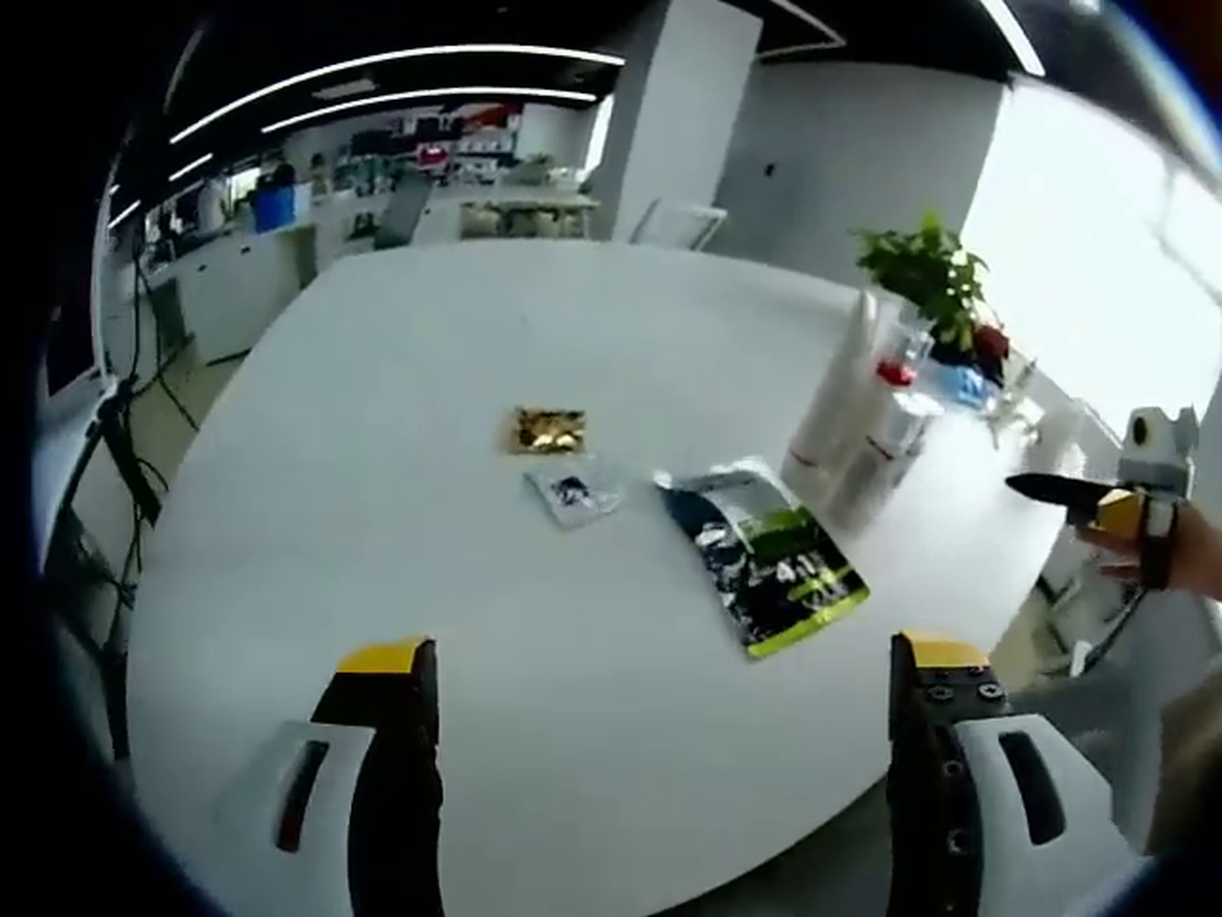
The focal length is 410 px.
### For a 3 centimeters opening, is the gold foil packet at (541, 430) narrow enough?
no

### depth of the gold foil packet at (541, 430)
Somewhere near 33.4 centimeters.

